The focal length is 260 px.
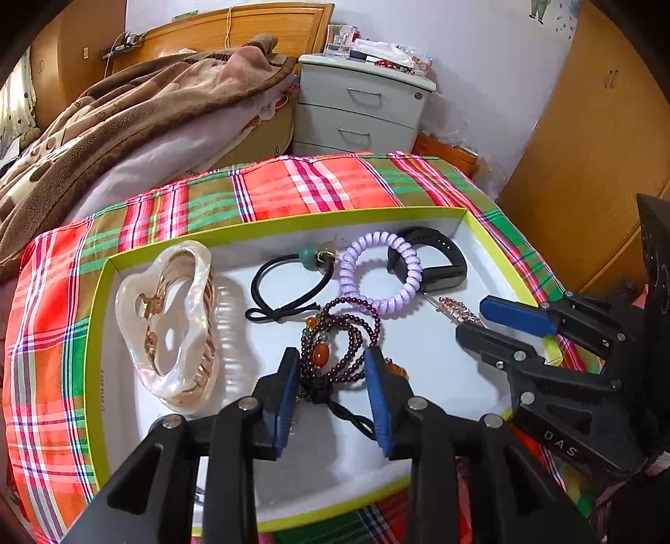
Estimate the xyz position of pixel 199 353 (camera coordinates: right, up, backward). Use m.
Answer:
(-0.054, -0.027, -0.093)

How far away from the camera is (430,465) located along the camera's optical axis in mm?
51

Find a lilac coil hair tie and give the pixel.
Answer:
(381,272)

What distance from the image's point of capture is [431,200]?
24.3 centimetres

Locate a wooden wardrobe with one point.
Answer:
(595, 147)

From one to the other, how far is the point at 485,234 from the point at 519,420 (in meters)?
0.152

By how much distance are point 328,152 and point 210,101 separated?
1.529 feet

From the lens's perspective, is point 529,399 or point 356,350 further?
point 356,350

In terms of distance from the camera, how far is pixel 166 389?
0.080 metres

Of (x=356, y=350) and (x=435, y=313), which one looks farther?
(x=435, y=313)

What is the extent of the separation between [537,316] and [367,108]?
0.744m

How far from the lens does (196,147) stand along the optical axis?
379mm

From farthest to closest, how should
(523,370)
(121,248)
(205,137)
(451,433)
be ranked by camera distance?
1. (205,137)
2. (121,248)
3. (523,370)
4. (451,433)

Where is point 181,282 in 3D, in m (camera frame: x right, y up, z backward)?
(-0.096, 0.003, -0.147)

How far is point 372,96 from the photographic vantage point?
59.1 cm

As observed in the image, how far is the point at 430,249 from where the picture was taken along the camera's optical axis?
7.96 inches

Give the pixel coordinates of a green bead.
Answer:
(307,257)

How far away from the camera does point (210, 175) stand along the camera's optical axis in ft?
0.699

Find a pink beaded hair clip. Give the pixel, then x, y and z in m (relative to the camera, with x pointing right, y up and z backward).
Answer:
(457,310), at (0.087, -0.015, -0.163)

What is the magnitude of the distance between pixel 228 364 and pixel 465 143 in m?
1.287

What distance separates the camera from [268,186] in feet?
0.674

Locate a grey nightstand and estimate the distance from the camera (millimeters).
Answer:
(360,105), 618 millimeters

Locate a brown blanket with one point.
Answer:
(126, 117)
